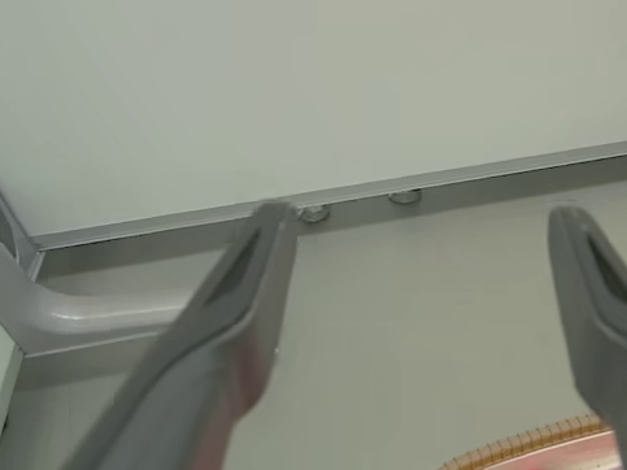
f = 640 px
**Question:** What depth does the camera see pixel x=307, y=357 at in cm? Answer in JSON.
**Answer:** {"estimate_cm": 61.6}

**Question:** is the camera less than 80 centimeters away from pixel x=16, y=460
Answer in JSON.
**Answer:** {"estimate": true}

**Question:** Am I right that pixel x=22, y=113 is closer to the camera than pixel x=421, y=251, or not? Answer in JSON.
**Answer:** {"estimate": true}

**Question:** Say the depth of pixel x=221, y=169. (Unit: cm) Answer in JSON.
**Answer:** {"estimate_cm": 63.0}

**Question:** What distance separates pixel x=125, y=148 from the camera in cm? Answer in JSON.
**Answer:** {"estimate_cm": 60.3}

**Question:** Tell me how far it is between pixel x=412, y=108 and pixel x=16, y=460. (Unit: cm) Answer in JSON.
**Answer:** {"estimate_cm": 47.0}

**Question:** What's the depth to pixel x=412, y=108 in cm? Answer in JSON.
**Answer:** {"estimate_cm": 59.9}

